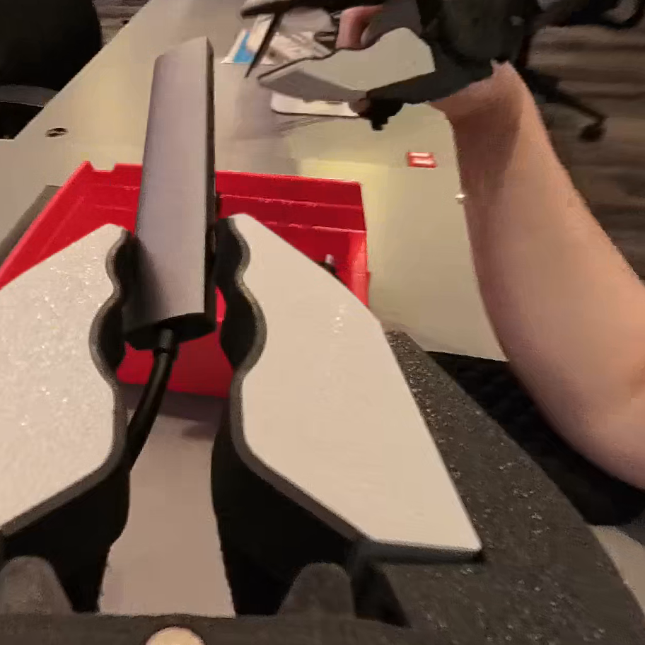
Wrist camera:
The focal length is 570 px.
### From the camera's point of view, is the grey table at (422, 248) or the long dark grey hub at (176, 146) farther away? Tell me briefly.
I think the grey table.

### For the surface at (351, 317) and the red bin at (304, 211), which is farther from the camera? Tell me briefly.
The farther one is the red bin at (304, 211).

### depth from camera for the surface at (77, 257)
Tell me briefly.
I'd say 102mm.

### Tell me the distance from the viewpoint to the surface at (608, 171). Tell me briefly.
Its depth is about 2321mm.

